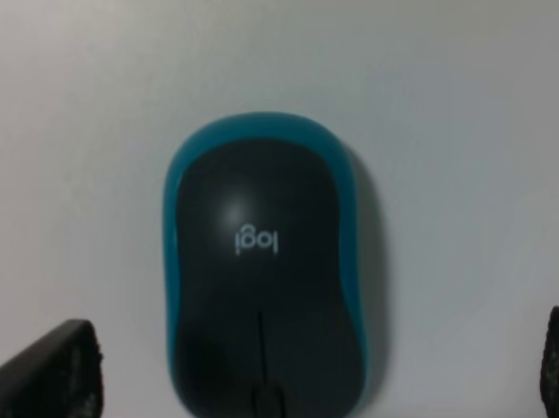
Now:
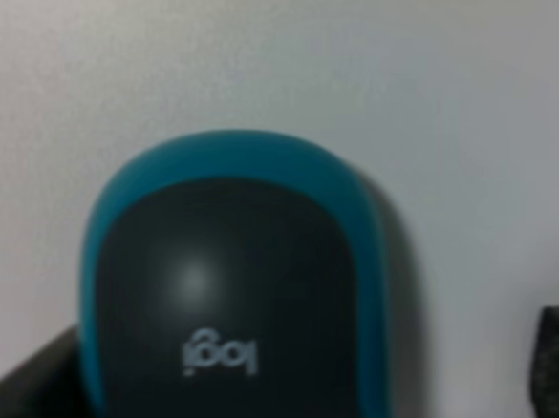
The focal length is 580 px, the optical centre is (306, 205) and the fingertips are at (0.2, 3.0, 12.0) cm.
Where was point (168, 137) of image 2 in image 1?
[216, 119]
